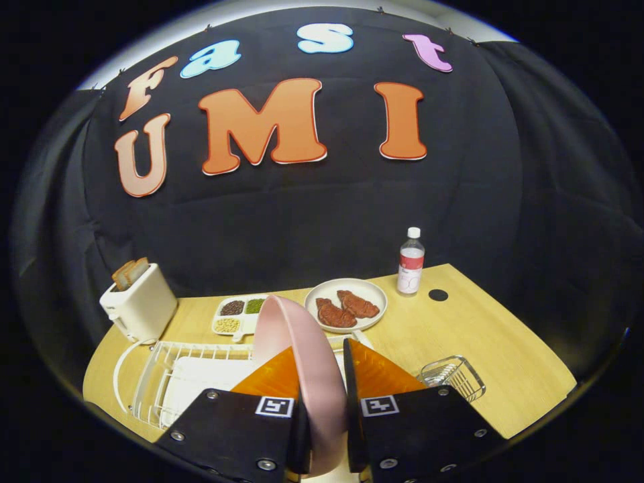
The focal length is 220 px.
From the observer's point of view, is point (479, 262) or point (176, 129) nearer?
point (176, 129)

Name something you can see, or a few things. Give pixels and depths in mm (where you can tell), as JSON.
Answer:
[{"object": "pink plate", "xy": [301, 363], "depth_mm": 89}, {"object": "toaster", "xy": [141, 305], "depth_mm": 358}, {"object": "dish rack", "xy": [159, 369]}, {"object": "tabletop", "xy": [480, 322], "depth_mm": 379}]

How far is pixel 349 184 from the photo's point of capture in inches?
23.59

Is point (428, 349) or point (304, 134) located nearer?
point (428, 349)

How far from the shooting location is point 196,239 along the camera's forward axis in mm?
624

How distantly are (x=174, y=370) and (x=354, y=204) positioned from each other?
0.665 metres

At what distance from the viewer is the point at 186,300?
566 mm

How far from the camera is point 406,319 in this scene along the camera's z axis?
44.3cm

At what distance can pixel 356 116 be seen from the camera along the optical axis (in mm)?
520

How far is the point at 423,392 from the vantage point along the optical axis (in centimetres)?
6.0

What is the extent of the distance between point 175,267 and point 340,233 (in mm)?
596

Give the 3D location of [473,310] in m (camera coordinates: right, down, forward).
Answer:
(0.377, 0.193, 0.423)

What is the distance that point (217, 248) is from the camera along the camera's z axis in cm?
64.0

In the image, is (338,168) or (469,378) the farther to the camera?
(338,168)

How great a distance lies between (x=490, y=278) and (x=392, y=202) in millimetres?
623

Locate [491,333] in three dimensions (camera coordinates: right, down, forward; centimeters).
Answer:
(37.4, 22.8, 33.3)

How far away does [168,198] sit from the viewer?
1.841ft

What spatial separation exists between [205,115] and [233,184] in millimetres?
275
